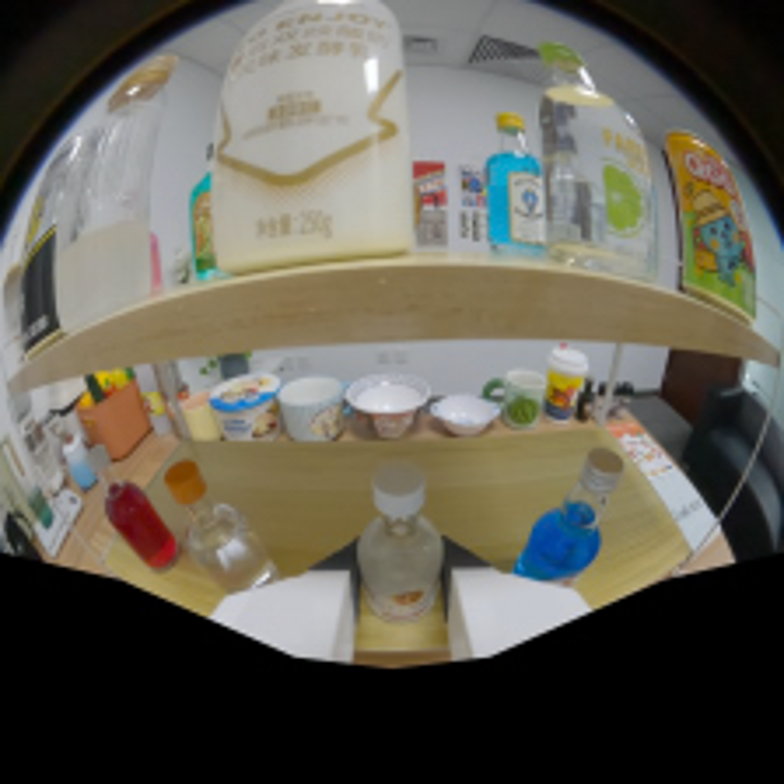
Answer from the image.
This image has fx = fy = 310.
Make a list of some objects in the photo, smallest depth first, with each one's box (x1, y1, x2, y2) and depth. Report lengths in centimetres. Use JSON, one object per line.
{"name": "blue liquid bottle", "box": [514, 448, 623, 584], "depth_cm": 11.0}
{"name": "blue liquid bottle", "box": [486, 112, 546, 259], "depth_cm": 12.2}
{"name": "white yogurt bottle", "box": [210, 374, 280, 441], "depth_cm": 48.3}
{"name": "white ceramic cup", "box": [280, 378, 343, 441], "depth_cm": 49.3}
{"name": "white yogurt bottle", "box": [546, 343, 588, 424], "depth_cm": 51.6}
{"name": "green white mug", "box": [483, 371, 546, 430], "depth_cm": 53.0}
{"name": "white bowl", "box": [346, 374, 430, 438], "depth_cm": 56.1}
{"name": "white bowl", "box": [430, 396, 500, 438], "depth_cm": 58.1}

